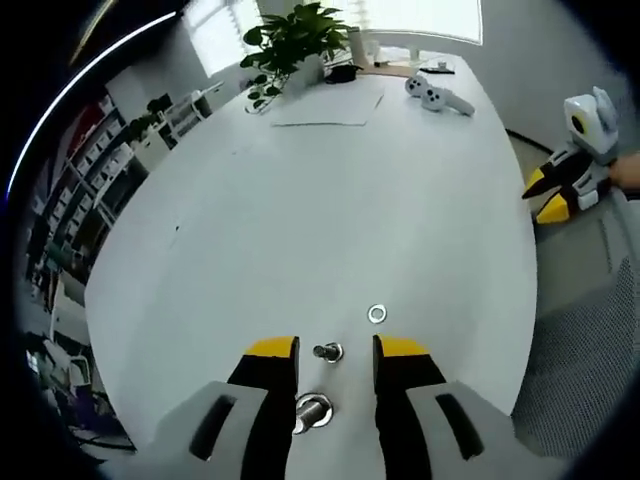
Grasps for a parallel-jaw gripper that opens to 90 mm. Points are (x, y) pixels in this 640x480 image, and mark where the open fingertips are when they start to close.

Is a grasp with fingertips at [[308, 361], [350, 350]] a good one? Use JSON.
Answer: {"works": true}

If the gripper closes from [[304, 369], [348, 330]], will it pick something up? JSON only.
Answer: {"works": true}

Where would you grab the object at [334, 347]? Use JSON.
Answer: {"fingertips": [[328, 368], [332, 336]]}

